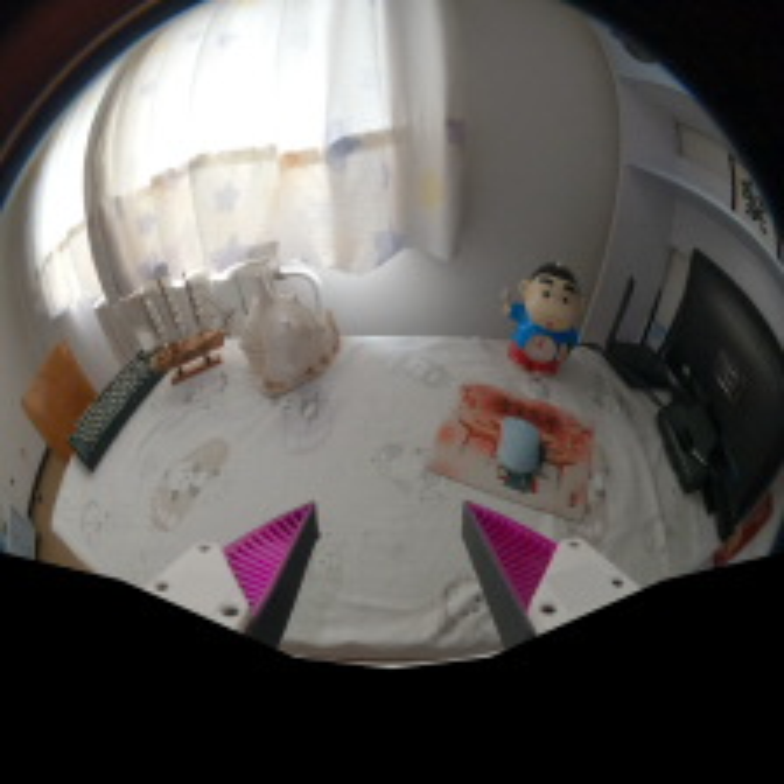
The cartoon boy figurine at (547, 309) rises 8.2 inches from the table.
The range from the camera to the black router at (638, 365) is 22.1 inches.
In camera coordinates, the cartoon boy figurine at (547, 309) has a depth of 18.3 inches.
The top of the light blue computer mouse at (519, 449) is 1.4 inches above the table.
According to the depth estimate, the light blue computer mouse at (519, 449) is 16.3 inches from the camera.
